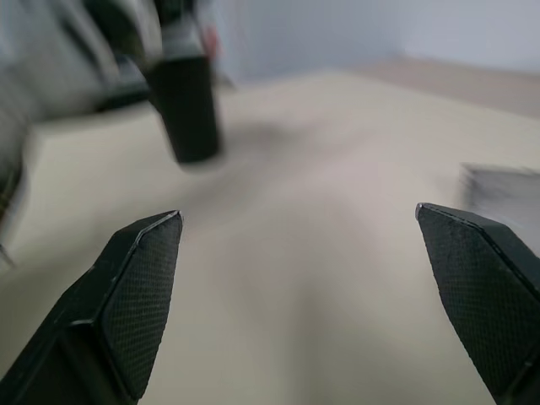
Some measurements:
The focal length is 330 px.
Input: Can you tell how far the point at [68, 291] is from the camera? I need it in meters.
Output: I'd estimate 0.060 m.
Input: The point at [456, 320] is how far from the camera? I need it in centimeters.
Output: Maybe 8.0 cm.
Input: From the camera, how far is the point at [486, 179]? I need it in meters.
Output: About 0.228 m.
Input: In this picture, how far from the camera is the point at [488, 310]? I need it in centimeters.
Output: 6.8 cm from the camera.
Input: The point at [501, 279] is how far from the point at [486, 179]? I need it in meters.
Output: That's roughly 0.198 m.
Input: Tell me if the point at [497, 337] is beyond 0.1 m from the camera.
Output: No.
